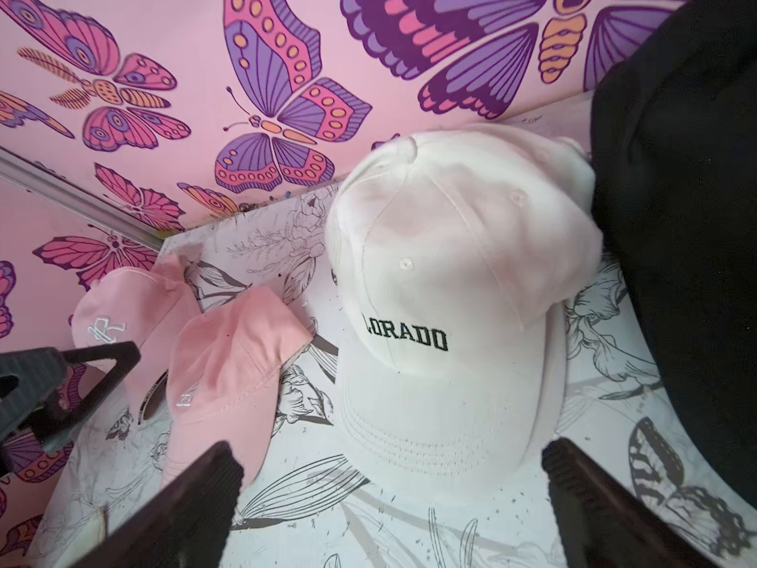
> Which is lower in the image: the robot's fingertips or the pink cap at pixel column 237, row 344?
the robot's fingertips
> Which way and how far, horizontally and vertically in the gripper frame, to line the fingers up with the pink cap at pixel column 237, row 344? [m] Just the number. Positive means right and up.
(-0.161, -0.120)
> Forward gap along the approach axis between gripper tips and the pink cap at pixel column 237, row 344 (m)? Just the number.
0.206
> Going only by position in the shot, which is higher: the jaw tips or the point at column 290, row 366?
the point at column 290, row 366
